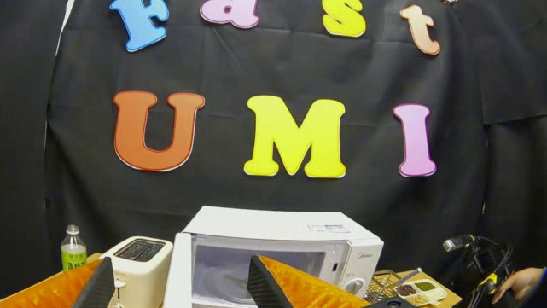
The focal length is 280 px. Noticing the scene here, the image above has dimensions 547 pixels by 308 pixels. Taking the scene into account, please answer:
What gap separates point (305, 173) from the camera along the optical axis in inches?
35.77

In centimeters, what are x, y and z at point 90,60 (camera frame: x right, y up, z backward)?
(-64.9, 40.2, -78.0)

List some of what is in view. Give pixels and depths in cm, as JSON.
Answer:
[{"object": "microwave", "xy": [282, 242], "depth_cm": 49.3}, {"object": "toaster", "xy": [138, 264], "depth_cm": 43.0}, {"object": "bottle", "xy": [72, 248], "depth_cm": 41.1}]

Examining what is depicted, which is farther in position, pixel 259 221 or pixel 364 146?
pixel 364 146

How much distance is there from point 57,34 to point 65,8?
15.5 centimetres

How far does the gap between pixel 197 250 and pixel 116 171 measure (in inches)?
17.86

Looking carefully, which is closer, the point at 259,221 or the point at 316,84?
the point at 259,221

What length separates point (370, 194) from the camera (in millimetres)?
935

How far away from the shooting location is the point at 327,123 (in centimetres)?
93.5

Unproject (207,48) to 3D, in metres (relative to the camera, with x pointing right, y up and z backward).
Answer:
(-0.214, 0.428, -0.881)

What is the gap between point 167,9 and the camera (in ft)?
2.82

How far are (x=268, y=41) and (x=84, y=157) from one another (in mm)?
805

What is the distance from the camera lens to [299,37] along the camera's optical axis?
943 mm

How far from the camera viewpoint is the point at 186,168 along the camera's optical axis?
0.83 m

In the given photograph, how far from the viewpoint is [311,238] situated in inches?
20.00

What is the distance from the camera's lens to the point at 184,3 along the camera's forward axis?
87.3 centimetres

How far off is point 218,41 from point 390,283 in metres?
1.04

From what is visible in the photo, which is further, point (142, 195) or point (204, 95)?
point (204, 95)
